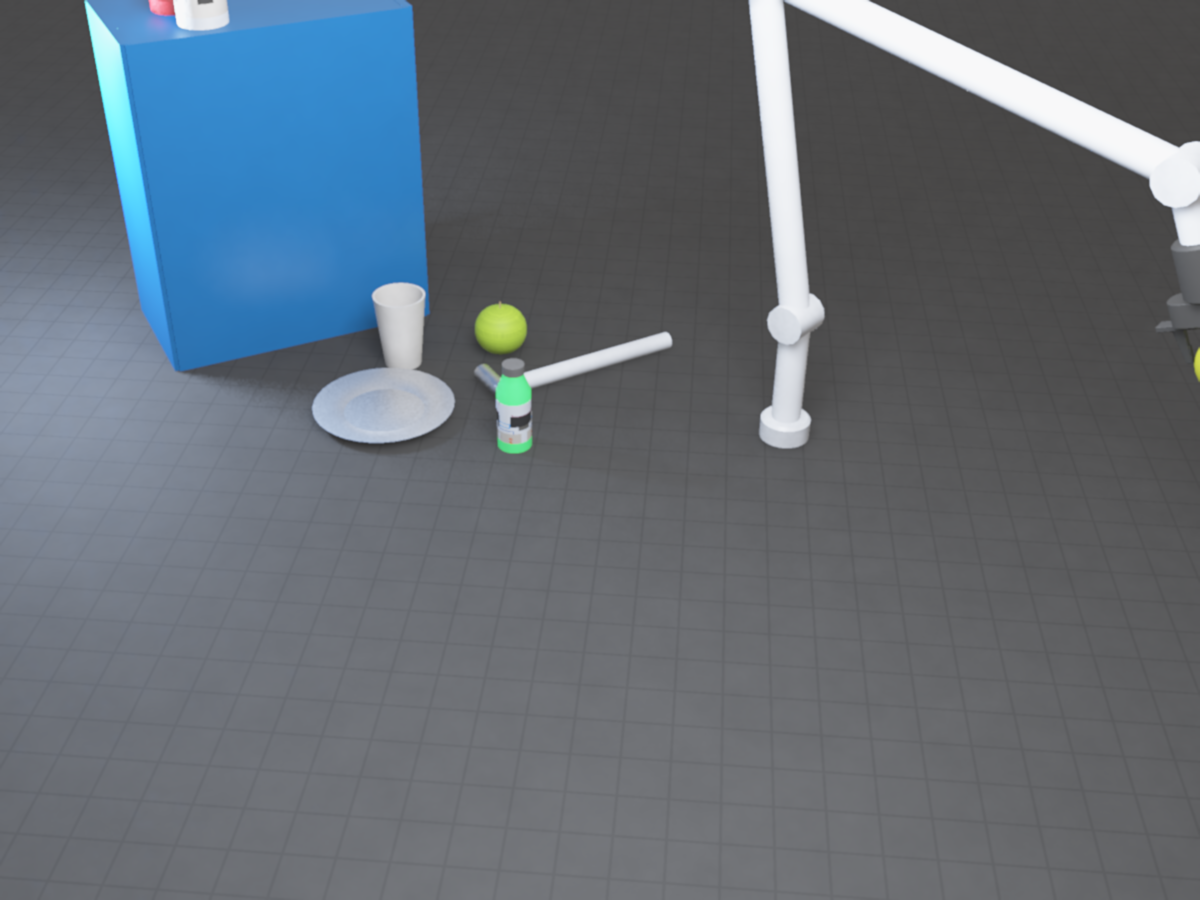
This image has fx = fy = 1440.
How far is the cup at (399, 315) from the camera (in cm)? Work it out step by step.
Physical size ≈ 12.5 cm
Opposite edges: (399, 283), (399, 367)
Size in pixels = 367 - 283 = 84 px
Depth = focal length * physical size / size in pixels = 1440 * 12.5 / 84 = 214.3 cm
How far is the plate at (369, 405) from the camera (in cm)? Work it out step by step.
Physical size ≈ 19.8 cm
Opposite edges: (313, 405), (453, 405)
Size in pixels = 453 - 313 = 140 px
Depth = focal length * physical size / size in pixels = 1440 * 19.8 / 140 = 203.7 cm
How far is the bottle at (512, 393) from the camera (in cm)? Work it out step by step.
Physical size ≈ 13.4 cm
Opposite edges: (512, 358), (514, 452)
Size in pixels = sqrt((514 - 512)^2 + (452 - 358)^2) = 94 px
Depth = focal length * physical size / size in pixels = 1440 * 13.4 / 94 = 205.3 cm
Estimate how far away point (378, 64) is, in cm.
204.3
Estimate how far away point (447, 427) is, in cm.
202.4
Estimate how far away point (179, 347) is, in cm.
211.9
